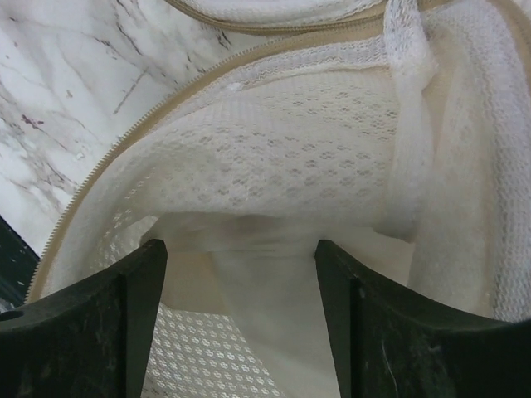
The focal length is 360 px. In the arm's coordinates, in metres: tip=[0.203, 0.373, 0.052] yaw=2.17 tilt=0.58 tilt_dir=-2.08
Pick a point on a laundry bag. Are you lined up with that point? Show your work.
Laundry bag: at (371, 136)
Going straight down, the gripper lands at: (247, 234)
Error right in the image ≈ 0.048 m
Error up in the image ≈ 0.047 m
Image right, in the arm's axes = (cos(yaw), sin(yaw)) = (cos(2.17), sin(2.17)) = (-0.564, 0.826)
Image up, in the arm's axes = (-sin(yaw), cos(yaw)) = (-0.826, -0.564)
Move = error right · image right + error up · image up = 0.048 · (-0.564, 0.826) + 0.047 · (-0.826, -0.564) = (-0.066, 0.013) m
New position = tip + move = (0.203, 0.373) + (-0.066, 0.013) = (0.137, 0.386) m
Length of the move = √((-0.066)² + 0.013²) = 0.067 m
Lined up (within 0.02 m)? 0.067 ≥ 0.02, so no
